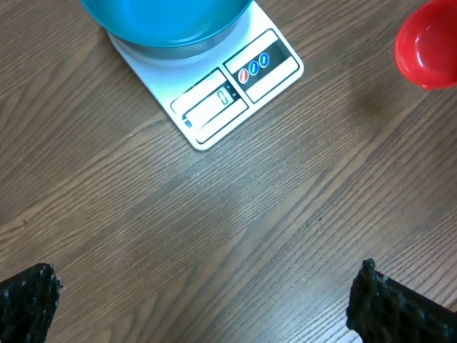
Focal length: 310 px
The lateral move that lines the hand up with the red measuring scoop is 18.8 cm right.
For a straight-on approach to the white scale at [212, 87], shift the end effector 0.5 cm right and 0.7 cm up.
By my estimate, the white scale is 33.4 cm from the camera.
